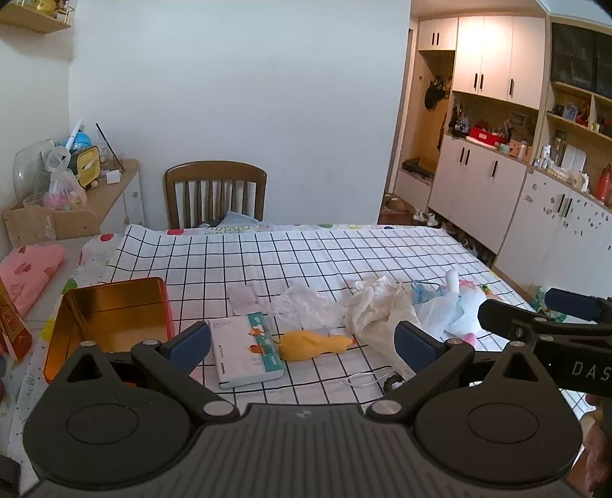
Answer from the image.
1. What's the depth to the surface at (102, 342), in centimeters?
35.9 cm
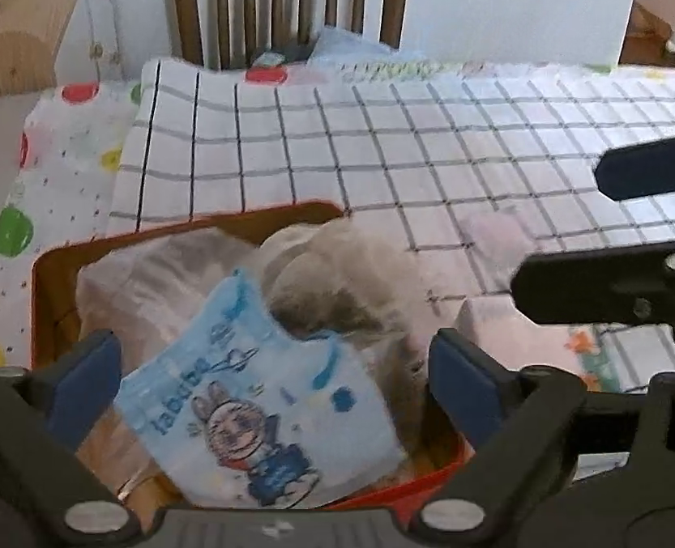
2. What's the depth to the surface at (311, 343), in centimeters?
26.4 cm
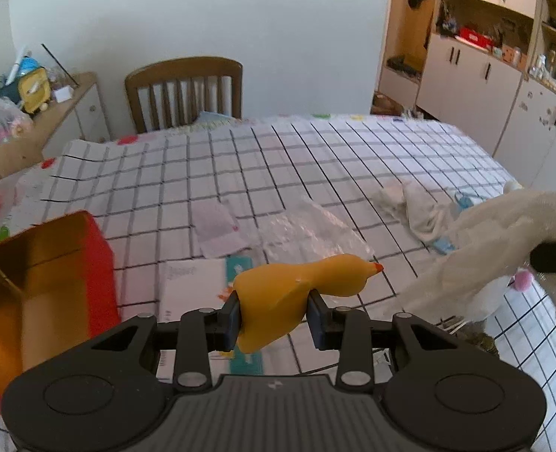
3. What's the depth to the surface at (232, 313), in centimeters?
10.9 cm
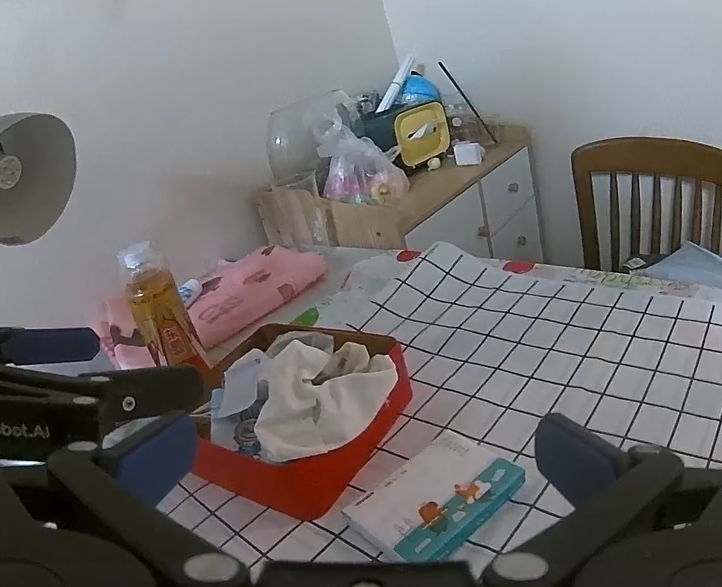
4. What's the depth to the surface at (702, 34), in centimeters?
85.0 cm
